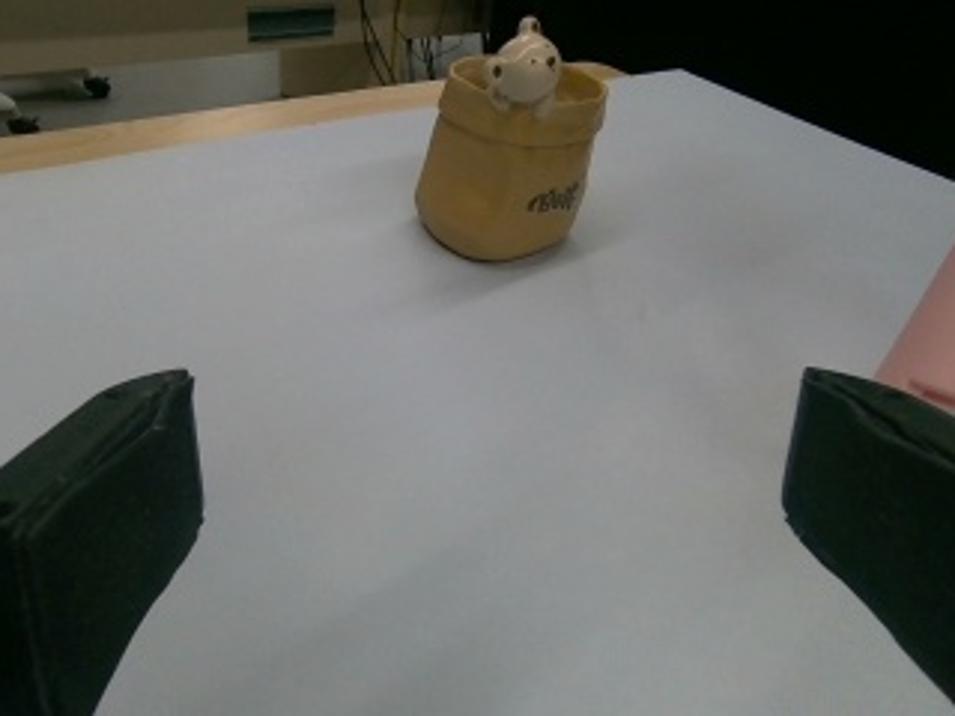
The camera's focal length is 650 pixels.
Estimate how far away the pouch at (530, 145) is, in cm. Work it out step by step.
Real span ≈ 7.4 cm
Edges: (436, 121), (590, 161)
Apparent span = √((590 − 436)² + (161 − 121)²) = 159 px
Depth = focal length × real span / apparent span = 650 × 7.4 / 159 = 30.3 cm
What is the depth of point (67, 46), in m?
1.240
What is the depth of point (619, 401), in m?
0.252
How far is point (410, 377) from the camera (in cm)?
24.9
